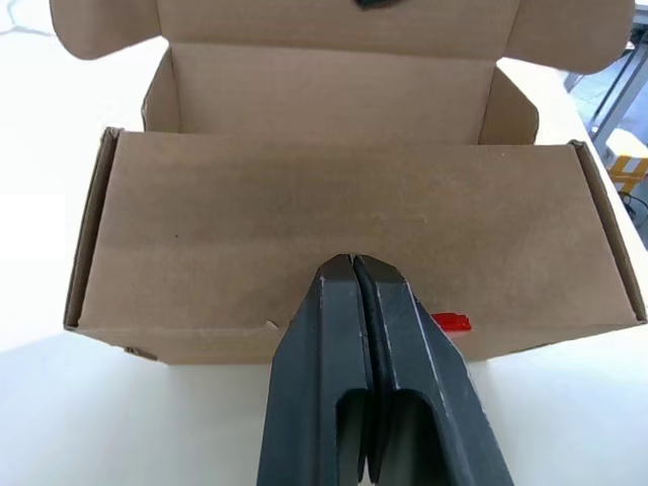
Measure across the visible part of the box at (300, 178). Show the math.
True size ≈ 15.2 cm
Edge pixels: (92, 182), (596, 174)
Apparent size = sqrt((596 - 92)^2 + (182 - 174)^2) = 504 px
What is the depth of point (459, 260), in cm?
10.7
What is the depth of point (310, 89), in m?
0.22
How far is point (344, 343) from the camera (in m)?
0.06
